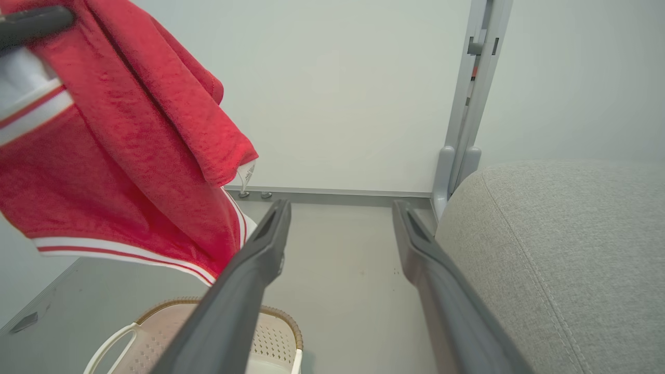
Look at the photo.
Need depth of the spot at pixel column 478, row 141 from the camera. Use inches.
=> The depth is 25.2 in.
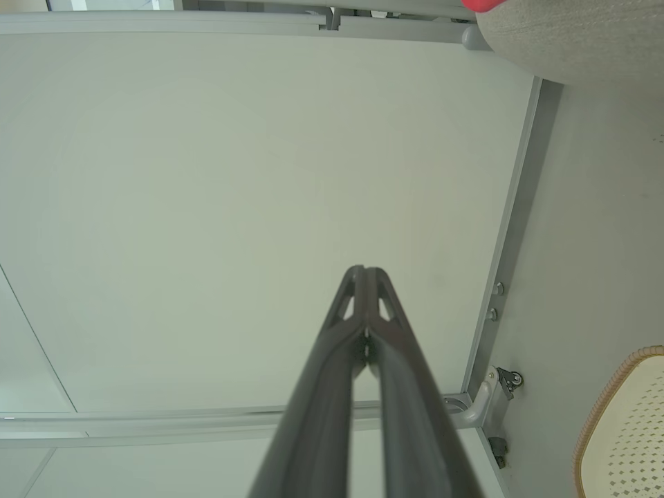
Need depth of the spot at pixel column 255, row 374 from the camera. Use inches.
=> The depth is 37.3 in.
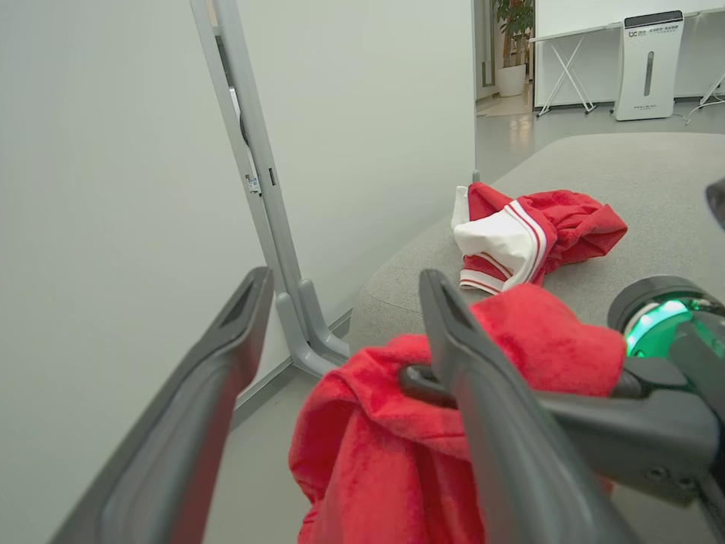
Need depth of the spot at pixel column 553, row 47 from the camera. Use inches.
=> The depth is 120.3 in.
